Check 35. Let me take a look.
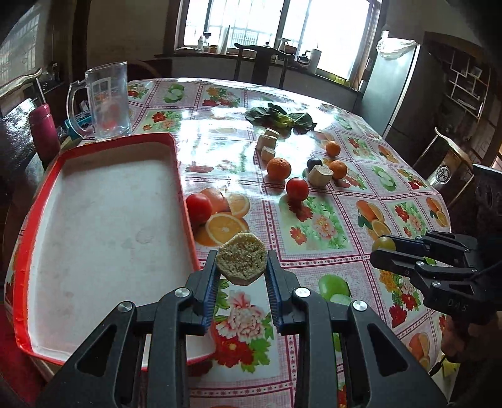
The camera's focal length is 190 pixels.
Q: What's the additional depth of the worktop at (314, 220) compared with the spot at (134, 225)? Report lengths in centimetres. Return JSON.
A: {"estimate_cm": 5.3}
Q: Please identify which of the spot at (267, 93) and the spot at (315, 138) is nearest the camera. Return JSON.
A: {"estimate": "spot at (315, 138)"}
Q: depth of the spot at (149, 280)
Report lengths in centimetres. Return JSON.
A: {"estimate_cm": 15.4}
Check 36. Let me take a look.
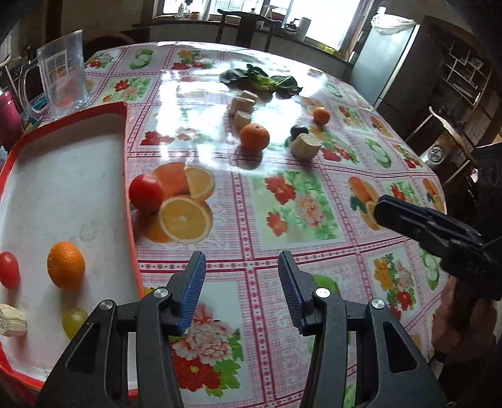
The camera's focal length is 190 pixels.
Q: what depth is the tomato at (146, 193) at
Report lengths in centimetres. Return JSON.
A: {"estimate_cm": 13.8}
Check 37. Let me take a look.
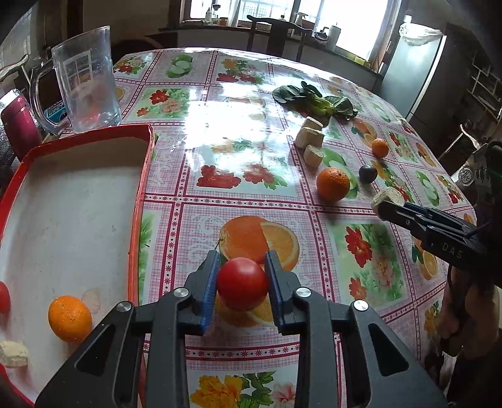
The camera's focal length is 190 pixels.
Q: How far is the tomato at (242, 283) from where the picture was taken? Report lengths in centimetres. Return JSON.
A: {"estimate_cm": 9.6}
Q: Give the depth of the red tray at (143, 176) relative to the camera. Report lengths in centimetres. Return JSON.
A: {"estimate_cm": 13.6}
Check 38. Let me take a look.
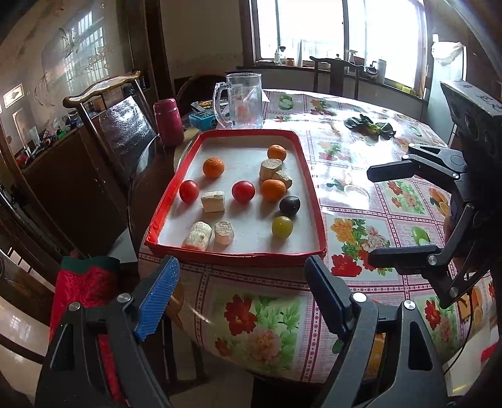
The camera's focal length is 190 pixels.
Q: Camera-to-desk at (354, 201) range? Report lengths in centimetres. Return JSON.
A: {"estimate_cm": 26.8}
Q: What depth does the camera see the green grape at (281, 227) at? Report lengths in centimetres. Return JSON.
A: {"estimate_cm": 21.7}
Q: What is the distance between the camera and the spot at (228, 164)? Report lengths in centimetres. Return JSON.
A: {"estimate_cm": 35.3}
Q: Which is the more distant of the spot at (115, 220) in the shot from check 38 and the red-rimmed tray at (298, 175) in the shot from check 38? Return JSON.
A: {"estimate": "spot at (115, 220) in the shot from check 38"}
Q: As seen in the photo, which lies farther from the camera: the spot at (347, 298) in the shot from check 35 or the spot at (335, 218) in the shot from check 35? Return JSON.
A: {"estimate": "spot at (335, 218) in the shot from check 35"}
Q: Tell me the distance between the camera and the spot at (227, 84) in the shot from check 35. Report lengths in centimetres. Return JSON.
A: {"estimate_cm": 47.4}
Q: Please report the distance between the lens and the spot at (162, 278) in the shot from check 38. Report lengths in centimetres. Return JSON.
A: {"estimate_cm": 9.1}
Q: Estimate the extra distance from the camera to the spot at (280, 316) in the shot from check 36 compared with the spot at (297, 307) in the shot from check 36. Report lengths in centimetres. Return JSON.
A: {"estimate_cm": 5.7}
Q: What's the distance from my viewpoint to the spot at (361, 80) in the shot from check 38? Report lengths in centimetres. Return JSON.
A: {"estimate_cm": 117.3}
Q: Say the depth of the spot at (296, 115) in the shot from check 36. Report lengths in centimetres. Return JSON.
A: {"estimate_cm": 32.0}
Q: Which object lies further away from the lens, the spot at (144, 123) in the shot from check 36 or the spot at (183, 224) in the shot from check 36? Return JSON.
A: {"estimate": "spot at (144, 123) in the shot from check 36"}
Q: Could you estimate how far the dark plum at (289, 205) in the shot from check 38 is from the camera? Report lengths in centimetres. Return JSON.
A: {"estimate_cm": 24.4}
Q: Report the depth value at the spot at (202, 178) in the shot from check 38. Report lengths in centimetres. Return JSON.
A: {"estimate_cm": 32.6}
